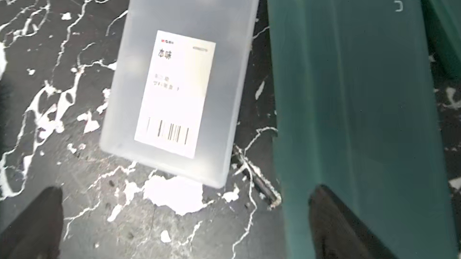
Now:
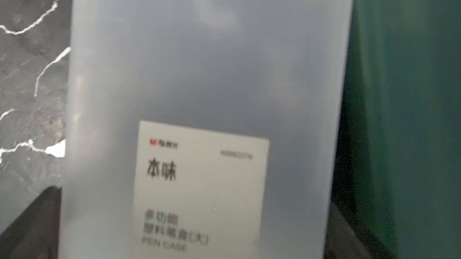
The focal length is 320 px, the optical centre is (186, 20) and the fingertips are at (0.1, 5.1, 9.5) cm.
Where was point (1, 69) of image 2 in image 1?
[90, 21]
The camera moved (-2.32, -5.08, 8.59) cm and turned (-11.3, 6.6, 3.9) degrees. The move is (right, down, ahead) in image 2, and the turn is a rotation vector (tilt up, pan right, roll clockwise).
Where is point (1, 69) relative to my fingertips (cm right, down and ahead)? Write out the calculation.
Same point in image 1: (90, 21)
Lens distortion: small
Corrected for the turn = (90, 21) rotated by (11.3, -6.6, -3.9) degrees = (44, -36)
Disparity in y = -36 - 69 = -105 px
Pixels from centre = -36 - 20 = -56 px
Depth = (focal length · move down - pixels from centre · move ahead) / disparity = (320 · (-5.08) - (-56) · 8.59) / (-105) = (-1625.6 - (-481.04)) / (-105) = -1144.56 / (-105) = 10.9 cm
Right of the camera = (x - centre x) · depth / focal length = (1 - 186) · 10.9 / 320 = -6.3 cm
Down from the camera = (y - centre y) · depth / focal length = (69 - 20) · 10.9 / 320 = 1.7 cm
Offset = (right, down, depth) - fingertips = (-6.3, 1.7, 10.9) - (0.1, 5.1, 9.5) = (-6.4, -3.4, 1.4) cm
Between the fingers? no
